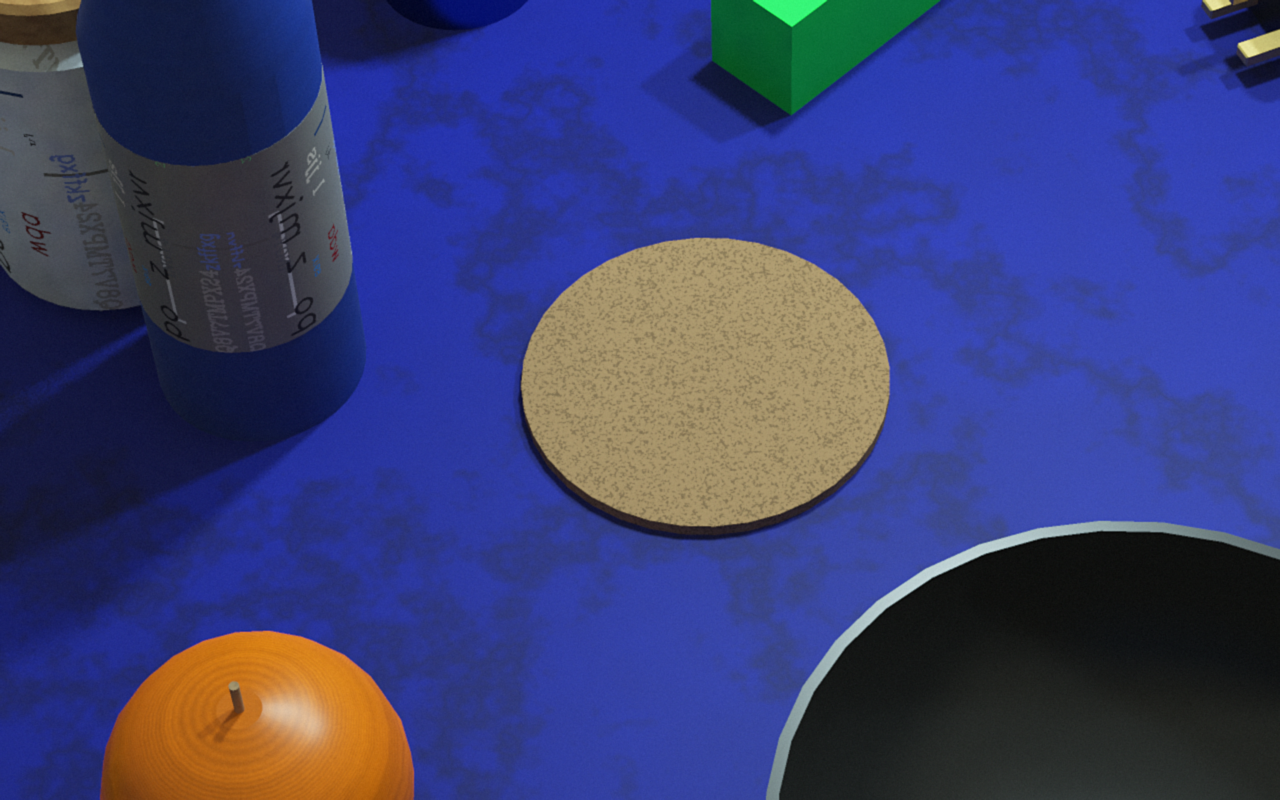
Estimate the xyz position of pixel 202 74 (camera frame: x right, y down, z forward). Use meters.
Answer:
(-0.108, -0.080, 0.779)

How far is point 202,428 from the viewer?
893 millimetres

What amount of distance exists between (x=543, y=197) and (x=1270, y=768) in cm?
28.3

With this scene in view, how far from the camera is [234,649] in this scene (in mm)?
768

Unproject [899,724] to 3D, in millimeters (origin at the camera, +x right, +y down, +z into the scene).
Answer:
(65, 82, 794)

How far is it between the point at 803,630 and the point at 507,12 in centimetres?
24.8

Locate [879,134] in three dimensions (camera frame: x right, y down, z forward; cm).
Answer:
(7.2, -8.0, 95.6)

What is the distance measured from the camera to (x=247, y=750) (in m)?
0.746

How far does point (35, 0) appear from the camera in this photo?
826 mm

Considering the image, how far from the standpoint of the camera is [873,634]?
78.0cm

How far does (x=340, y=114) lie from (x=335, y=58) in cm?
2.4

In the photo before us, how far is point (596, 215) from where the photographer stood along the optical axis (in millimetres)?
940

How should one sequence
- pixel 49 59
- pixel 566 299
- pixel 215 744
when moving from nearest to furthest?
pixel 215 744 < pixel 49 59 < pixel 566 299

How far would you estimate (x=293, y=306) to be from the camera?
0.853 metres

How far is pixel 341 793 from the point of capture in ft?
2.461

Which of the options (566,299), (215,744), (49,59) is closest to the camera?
(215,744)

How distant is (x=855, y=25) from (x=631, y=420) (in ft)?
0.511

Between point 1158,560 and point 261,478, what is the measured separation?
252 millimetres

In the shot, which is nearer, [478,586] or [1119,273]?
[478,586]

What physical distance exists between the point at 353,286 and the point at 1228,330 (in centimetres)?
25.0

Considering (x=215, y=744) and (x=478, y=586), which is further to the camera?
(x=478, y=586)

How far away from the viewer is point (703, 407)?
2.916 ft
